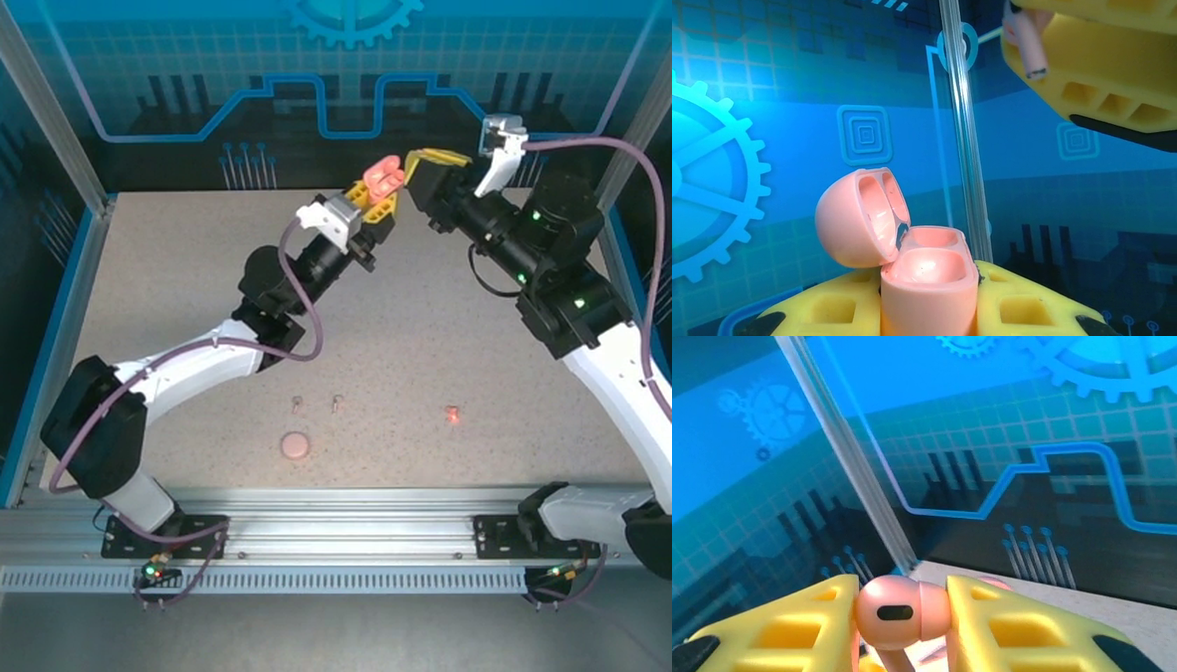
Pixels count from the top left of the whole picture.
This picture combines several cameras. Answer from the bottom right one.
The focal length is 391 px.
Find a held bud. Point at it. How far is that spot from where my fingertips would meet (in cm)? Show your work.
Where the fingertips would meet: pixel (902, 594), depth ≈ 9.3 cm
Held bud: pixel (896, 611), depth ≈ 8.3 cm
Forward = object depth − fingertip depth = 8.3 − 9.3 = -1.0 cm
Right of the fingertips ≈ -0.2 cm
Down from the fingertips ≈ 0.0 cm
Distance = √(forward² + right² + down²) = √((-1.0)² + (-0.2)² + 0.0²) = 1.0 cm
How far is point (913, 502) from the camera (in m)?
0.891
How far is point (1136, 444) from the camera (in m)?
0.504
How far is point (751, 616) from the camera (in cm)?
7.0
